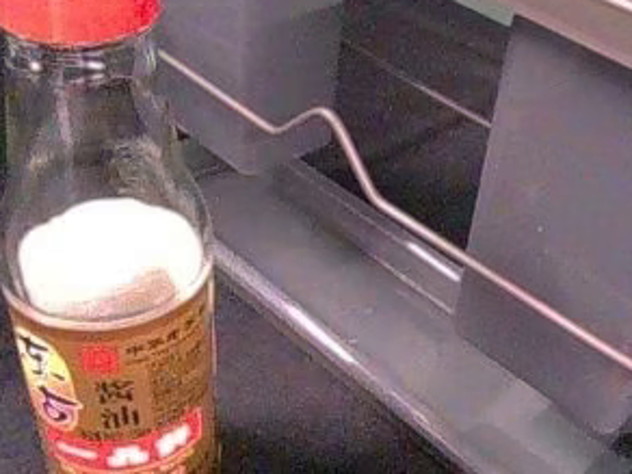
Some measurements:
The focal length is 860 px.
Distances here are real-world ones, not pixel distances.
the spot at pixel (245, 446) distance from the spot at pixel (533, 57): 149 mm
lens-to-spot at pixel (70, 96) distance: 165 mm
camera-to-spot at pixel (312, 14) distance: 287 mm
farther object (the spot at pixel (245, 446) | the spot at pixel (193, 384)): the spot at pixel (245, 446)
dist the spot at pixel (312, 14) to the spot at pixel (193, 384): 135 mm
